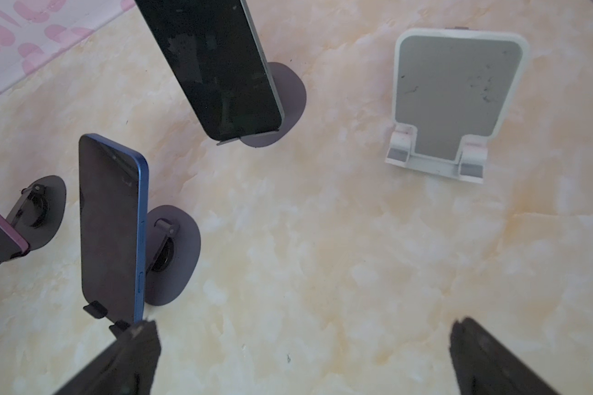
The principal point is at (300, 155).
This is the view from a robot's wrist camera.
Prompt: Quick one: the tilted phone relative to the gripper fingertips, in centimeters, axes x right, y down, z forward?
Response: (-14.4, -0.2, 14.2)

